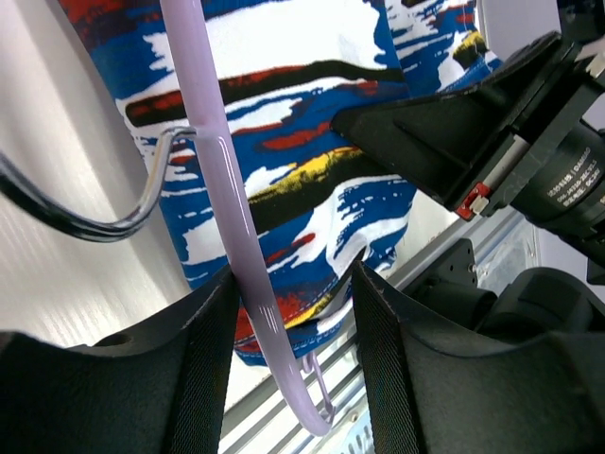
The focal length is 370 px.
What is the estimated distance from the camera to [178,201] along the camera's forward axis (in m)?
0.17

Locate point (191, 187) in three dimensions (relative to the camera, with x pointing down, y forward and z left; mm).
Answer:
(-19, 171, 52)

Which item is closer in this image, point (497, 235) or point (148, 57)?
point (148, 57)

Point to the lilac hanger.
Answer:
(216,181)

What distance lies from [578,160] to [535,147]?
2.9 cm

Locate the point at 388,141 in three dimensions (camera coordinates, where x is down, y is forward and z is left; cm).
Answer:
(-5.0, 21.0, -4.8)

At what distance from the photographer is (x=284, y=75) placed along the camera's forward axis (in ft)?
0.60

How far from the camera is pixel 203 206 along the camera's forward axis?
0.18 meters

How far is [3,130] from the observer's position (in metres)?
0.16

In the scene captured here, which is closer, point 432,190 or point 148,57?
point 148,57

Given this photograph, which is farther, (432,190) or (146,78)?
(432,190)

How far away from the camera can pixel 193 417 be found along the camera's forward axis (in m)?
0.08

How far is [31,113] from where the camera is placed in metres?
0.17

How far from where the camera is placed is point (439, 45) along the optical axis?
0.32 m

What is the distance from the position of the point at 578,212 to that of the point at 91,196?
0.25 m

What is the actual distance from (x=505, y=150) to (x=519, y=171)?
0.042 feet

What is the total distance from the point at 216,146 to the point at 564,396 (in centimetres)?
10.7

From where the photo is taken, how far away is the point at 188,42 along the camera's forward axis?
0.361ft
